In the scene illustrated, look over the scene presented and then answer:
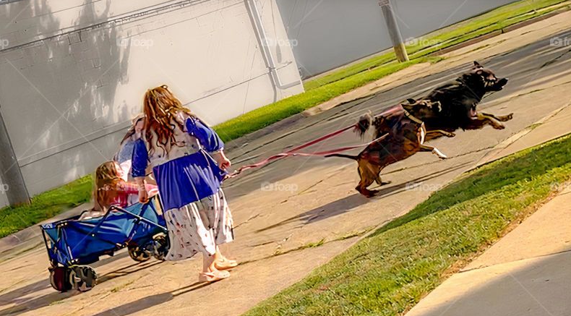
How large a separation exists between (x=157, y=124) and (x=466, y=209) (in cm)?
282

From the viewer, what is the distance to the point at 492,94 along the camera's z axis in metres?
12.8

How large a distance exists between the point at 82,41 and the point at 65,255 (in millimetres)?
12864

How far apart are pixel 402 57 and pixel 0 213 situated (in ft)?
45.0

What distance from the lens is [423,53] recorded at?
26270 millimetres

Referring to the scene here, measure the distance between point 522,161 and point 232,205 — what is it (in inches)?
202

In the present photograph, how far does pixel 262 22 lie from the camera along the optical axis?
24.5 m

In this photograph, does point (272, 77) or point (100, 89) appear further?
point (272, 77)

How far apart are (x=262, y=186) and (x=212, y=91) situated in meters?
11.1

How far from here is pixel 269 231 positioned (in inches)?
356

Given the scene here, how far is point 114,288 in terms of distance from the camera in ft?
28.0

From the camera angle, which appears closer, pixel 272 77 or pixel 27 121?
pixel 27 121

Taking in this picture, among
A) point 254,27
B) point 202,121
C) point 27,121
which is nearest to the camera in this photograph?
point 202,121

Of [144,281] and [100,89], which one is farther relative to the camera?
[100,89]

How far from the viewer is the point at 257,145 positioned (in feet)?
56.3

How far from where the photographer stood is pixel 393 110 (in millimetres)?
8782

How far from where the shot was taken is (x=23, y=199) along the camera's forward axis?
16.8m

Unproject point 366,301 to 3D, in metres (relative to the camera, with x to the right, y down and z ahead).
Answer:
(0.48, 0.85, 5.02)

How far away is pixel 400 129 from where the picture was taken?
8.59m

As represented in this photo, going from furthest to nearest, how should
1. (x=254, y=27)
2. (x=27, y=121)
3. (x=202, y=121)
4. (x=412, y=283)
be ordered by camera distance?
1. (x=254, y=27)
2. (x=27, y=121)
3. (x=202, y=121)
4. (x=412, y=283)

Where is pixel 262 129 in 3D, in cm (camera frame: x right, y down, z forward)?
(-53, -64, 1914)

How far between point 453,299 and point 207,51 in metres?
19.1

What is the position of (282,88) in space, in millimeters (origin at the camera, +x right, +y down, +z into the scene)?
(-97, -2051, 25049)
